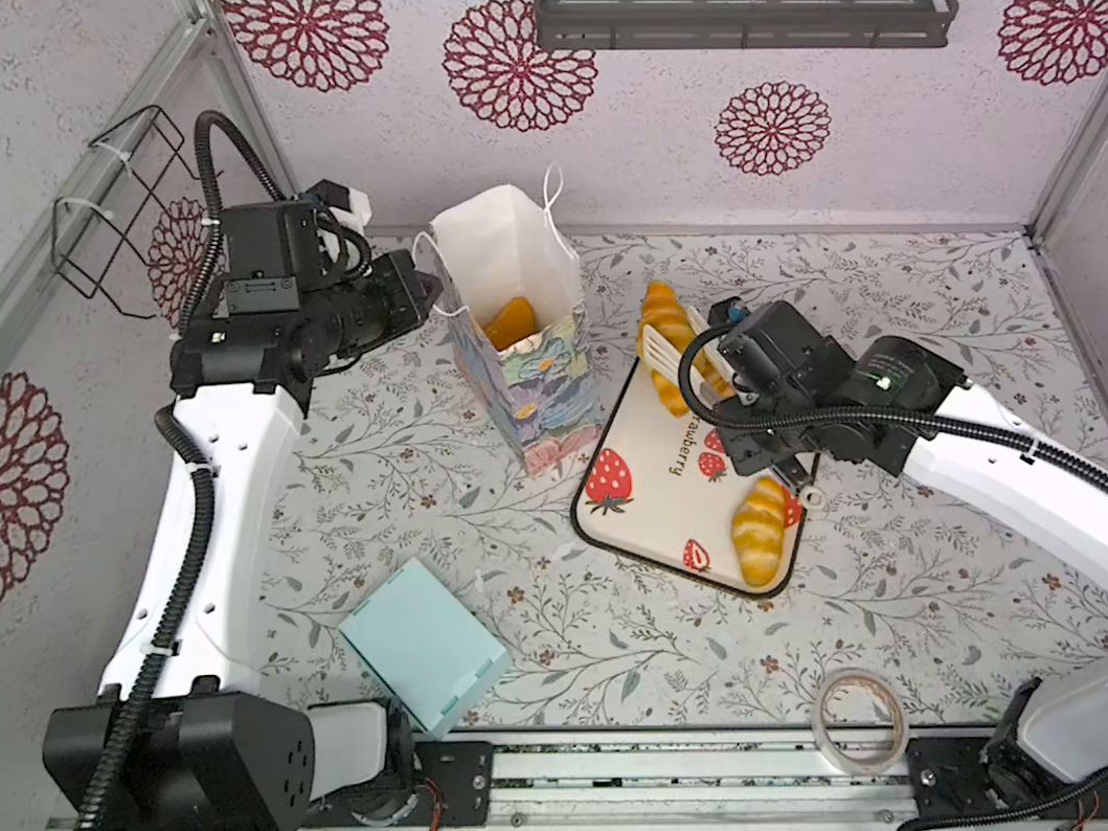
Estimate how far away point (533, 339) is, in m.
0.776
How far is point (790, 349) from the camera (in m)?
0.561
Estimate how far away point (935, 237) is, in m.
1.241
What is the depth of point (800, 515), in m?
0.929
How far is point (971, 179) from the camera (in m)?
1.228
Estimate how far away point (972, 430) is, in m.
0.475
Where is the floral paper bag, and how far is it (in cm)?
(506, 270), 102.1 cm
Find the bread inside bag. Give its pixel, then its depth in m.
(515, 318), 1.042 m
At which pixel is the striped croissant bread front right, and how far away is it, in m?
(759, 522), 0.890 m
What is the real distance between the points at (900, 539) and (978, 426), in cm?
49.3
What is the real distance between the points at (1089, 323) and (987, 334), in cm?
19.6
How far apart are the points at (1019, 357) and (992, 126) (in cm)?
34.2
